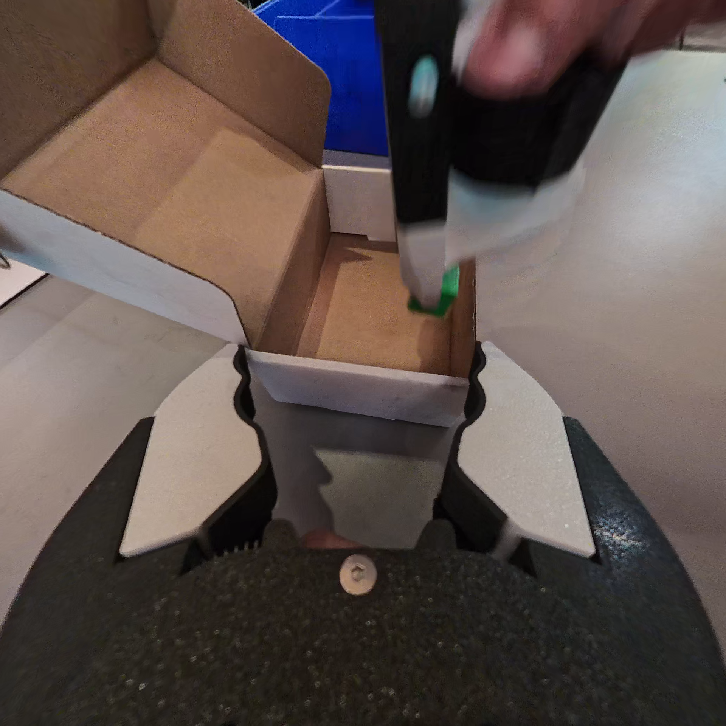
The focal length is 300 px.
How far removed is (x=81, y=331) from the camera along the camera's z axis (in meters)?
0.24

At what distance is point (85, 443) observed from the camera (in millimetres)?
189

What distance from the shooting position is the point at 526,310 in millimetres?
208

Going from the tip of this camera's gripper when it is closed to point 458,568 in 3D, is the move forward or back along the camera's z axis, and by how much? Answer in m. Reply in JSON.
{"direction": "back", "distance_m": 0.093}

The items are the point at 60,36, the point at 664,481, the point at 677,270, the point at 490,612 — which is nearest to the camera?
the point at 490,612

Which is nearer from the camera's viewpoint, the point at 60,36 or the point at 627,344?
the point at 60,36

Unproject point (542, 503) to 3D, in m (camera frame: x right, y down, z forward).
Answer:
(0.037, 0.029, 0.063)

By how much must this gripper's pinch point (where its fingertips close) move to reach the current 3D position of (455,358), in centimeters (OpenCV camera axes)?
(5.5, 0.7, 3.5)

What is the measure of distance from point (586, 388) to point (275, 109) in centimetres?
24.6

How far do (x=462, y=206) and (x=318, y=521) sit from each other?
153 mm

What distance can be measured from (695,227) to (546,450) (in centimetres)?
28.7

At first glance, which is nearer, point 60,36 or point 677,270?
point 60,36

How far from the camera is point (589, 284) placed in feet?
0.70

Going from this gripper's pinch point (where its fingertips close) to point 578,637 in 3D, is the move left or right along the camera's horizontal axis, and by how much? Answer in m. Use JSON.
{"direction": "right", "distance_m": 0.031}

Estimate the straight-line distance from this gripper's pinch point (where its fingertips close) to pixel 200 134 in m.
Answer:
0.15

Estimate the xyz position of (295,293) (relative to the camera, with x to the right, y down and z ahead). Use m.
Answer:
(-0.042, -0.043, 0.189)

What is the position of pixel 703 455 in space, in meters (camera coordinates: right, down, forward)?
(0.172, 0.047, 0.154)

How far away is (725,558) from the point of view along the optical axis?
0.13m

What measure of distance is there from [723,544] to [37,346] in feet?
1.41

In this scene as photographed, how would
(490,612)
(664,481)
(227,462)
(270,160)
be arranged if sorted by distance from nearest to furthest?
(490,612)
(227,462)
(664,481)
(270,160)

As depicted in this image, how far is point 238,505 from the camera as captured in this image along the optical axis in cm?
6.4

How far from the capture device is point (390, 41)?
5.9cm

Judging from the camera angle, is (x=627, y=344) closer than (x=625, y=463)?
No

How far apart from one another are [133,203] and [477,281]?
208 mm

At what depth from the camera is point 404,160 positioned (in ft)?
0.25

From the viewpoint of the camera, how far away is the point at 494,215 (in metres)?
0.10

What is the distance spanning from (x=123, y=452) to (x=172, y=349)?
0.17 m
